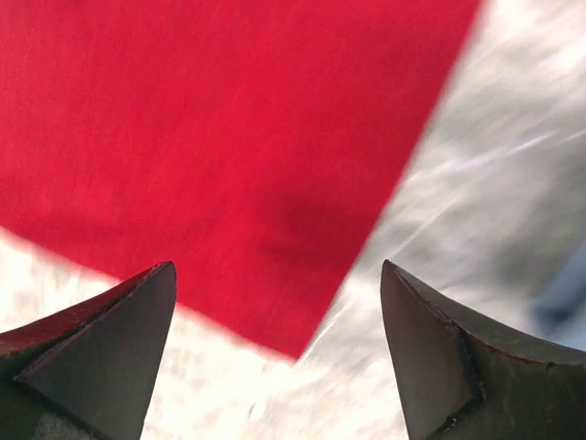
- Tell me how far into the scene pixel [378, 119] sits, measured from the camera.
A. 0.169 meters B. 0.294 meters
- A
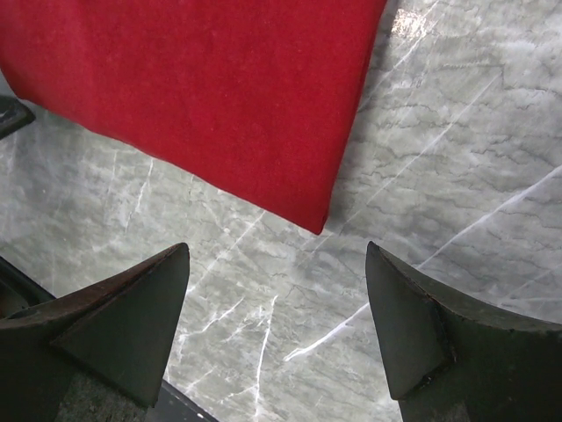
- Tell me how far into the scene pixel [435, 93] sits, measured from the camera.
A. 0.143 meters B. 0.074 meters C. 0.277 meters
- A
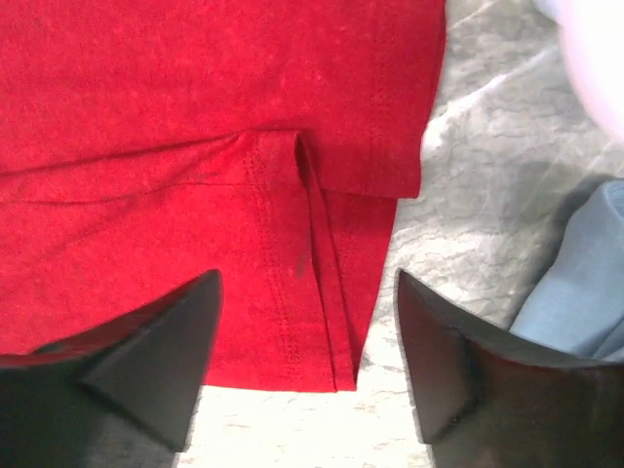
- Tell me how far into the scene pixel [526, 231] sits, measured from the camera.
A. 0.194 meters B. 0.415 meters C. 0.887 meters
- A
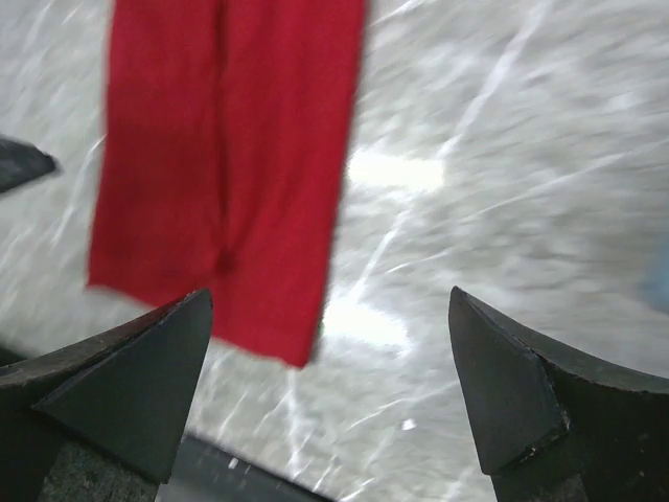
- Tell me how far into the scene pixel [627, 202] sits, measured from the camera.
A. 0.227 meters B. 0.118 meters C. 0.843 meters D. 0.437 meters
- A
